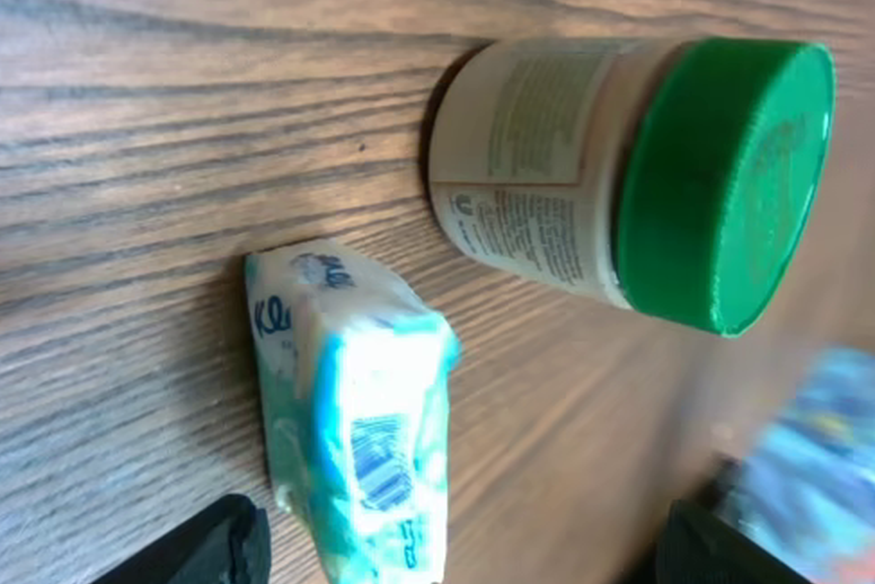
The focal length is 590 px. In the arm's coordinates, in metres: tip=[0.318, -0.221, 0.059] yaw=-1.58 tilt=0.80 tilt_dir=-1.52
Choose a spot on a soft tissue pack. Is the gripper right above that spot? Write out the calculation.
Soft tissue pack: at (356, 349)
Spot straight below the gripper: (355, 461)
Gap right in the picture ≈ 0.001 m
Gap up in the picture ≈ 0.024 m
Picture right, in the arm's axes = (cos(yaw), sin(yaw)) = (cos(-1.58), sin(-1.58)) = (-0.009, -1.000)
Picture up, in the arm's axes = (-sin(yaw), cos(yaw)) = (1.000, -0.009)
Move = gap right × picture right + gap up × picture up = 0.001 × (-0.009, -1.000) + 0.024 × (1.000, -0.009) = (0.024, -0.001) m
New position = tip + move = (0.318, -0.221) + (0.024, -0.001) = (0.342, -0.222) m
Distance to move = √(0.024² + (-0.001)²) = 0.024 m
Lined up (within 0.02 m)? 0.024 ≥ 0.02, so no
